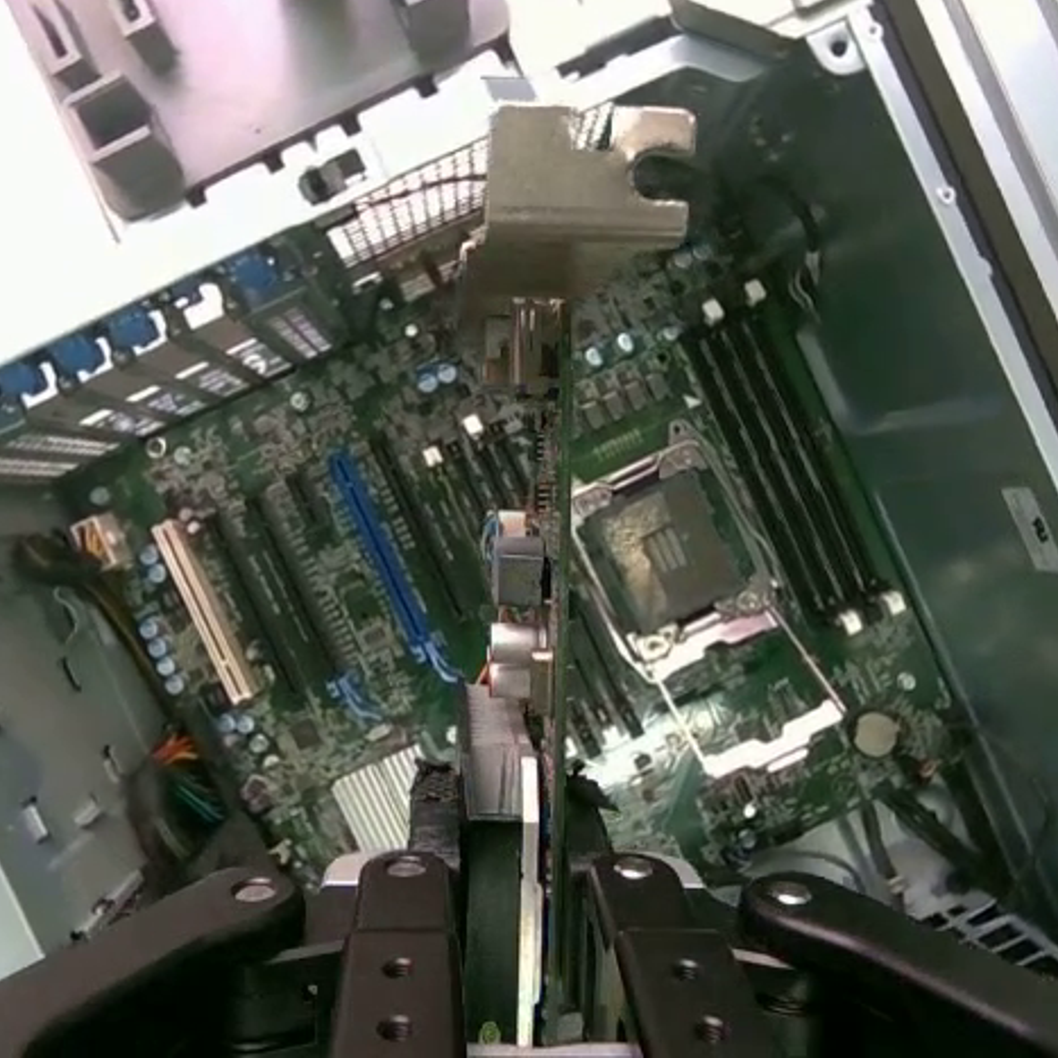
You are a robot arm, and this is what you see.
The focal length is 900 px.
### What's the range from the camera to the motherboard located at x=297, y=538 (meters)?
0.401 m

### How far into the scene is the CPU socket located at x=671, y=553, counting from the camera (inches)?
15.6 in

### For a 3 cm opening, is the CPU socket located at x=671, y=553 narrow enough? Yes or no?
No

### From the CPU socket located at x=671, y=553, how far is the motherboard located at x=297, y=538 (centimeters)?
16.7 cm

